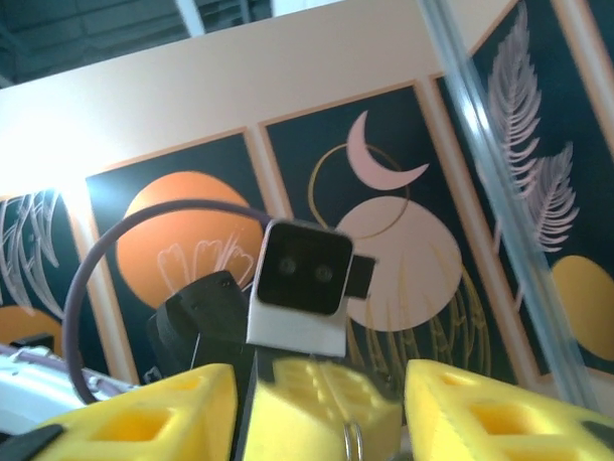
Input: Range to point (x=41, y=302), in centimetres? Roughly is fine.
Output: 71 centimetres
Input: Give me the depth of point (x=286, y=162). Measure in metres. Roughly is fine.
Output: 0.76 metres
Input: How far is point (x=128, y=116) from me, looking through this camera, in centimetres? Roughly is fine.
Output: 74 centimetres
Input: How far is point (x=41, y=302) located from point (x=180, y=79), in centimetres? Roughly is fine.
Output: 48 centimetres
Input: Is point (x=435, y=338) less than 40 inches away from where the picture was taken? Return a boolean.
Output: true
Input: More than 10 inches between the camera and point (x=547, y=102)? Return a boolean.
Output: true
